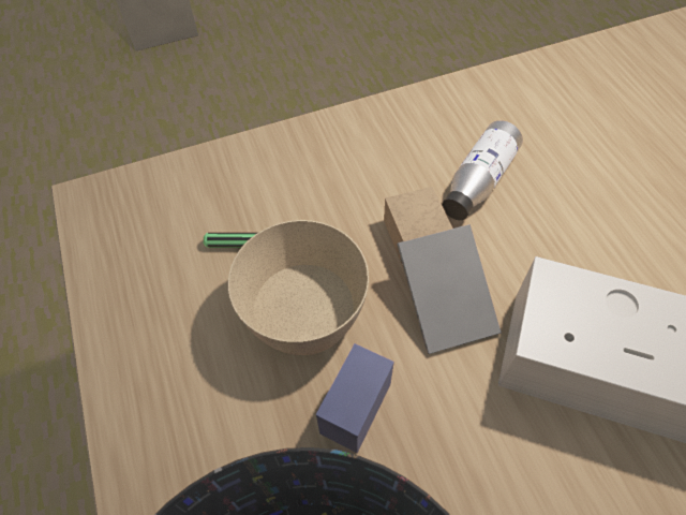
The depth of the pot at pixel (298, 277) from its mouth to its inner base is 0.058 metres.
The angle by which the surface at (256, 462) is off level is 89°.
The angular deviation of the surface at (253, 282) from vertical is 16°.
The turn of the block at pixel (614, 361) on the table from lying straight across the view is 19°.
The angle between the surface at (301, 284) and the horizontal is 0°.
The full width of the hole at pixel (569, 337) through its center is 0.009 metres.
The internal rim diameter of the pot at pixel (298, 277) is 0.122 metres.
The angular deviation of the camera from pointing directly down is 32°.
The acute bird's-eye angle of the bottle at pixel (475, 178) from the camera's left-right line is 57°.
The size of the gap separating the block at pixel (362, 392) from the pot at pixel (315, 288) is 0.016 metres.
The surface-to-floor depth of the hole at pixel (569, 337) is 0.010 metres.
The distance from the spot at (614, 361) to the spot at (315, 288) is 0.273 metres.
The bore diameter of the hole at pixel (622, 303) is 0.027 metres.
